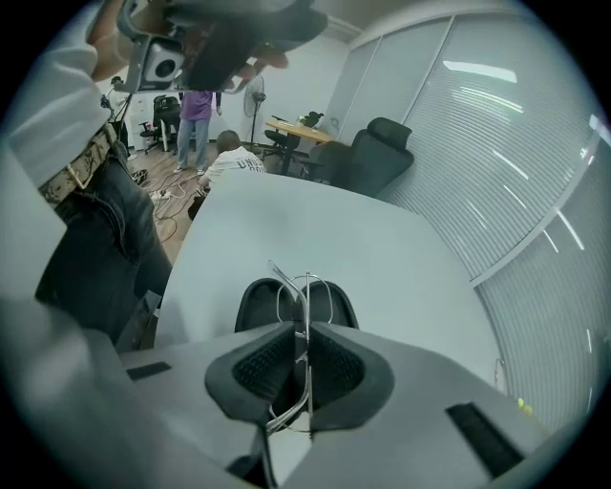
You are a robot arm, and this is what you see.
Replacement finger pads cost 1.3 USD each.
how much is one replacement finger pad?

1.3 USD

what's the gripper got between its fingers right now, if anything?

It has a thin metal-framed item that looks like a pair of glasses between its black fingers.

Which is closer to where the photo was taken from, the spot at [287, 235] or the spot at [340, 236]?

spot at [287, 235]

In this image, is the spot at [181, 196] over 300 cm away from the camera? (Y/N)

N

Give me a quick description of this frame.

A fisheye wrist view of a gripper over a white table in an office, with people, chairs, a fan and a blind-covered glass partition in the background.

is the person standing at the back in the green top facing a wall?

The top is purple, not green.

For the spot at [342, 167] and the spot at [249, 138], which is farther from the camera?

spot at [249, 138]

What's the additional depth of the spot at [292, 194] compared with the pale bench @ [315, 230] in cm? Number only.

6.6

